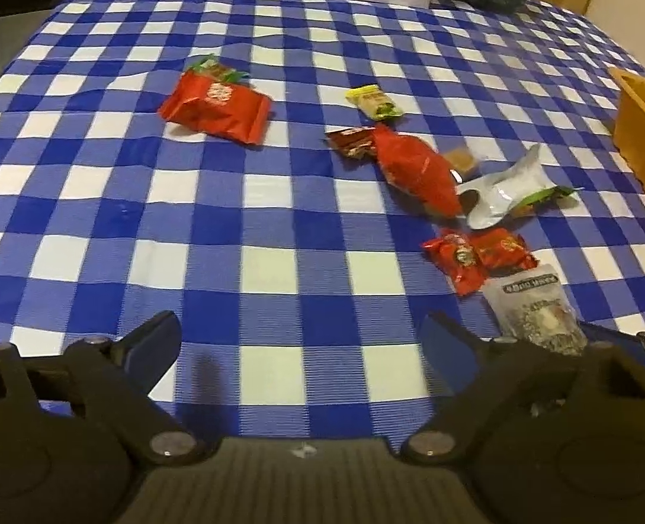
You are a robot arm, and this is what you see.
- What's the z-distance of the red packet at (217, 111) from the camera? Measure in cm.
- 26.0 centimeters
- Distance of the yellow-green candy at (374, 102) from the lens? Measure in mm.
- 313 millimeters
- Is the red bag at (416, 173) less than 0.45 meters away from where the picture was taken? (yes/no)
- yes
